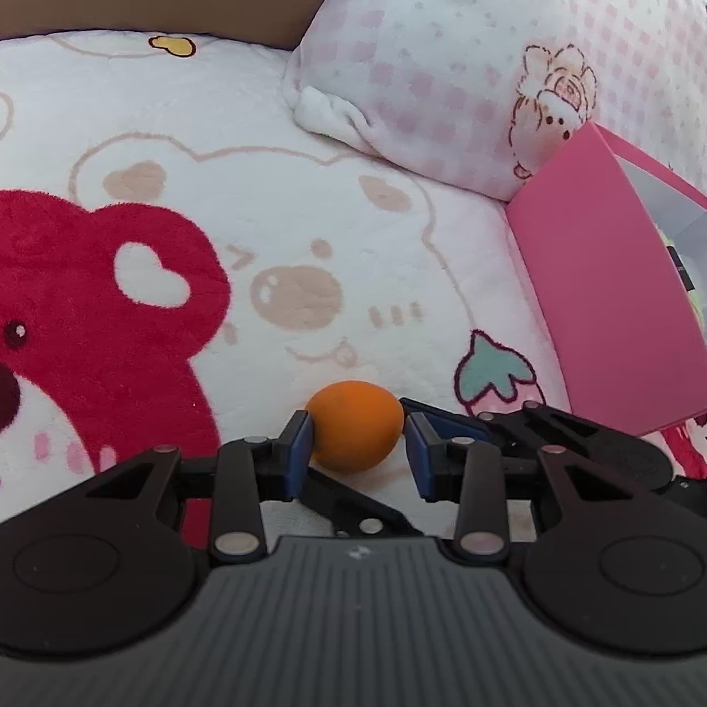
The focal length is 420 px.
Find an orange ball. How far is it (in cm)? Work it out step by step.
Pixel: (357, 418)
Opposite edges: (349, 380), (364, 470)
Span in the image = √((364 - 349)² + (470 - 380)²) = 91 px
Real span ≈ 3.5 cm
Depth = focal length × real span / span in the image = 420 × 3.5 / 91 = 16.2 cm
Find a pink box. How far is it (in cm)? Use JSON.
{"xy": [642, 367], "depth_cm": 20.2}
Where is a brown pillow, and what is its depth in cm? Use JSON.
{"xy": [263, 6], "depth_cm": 25.3}
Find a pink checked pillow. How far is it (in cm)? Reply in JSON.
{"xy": [462, 81], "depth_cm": 24.8}
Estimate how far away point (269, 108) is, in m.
0.26
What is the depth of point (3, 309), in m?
0.14
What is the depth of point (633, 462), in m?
0.14
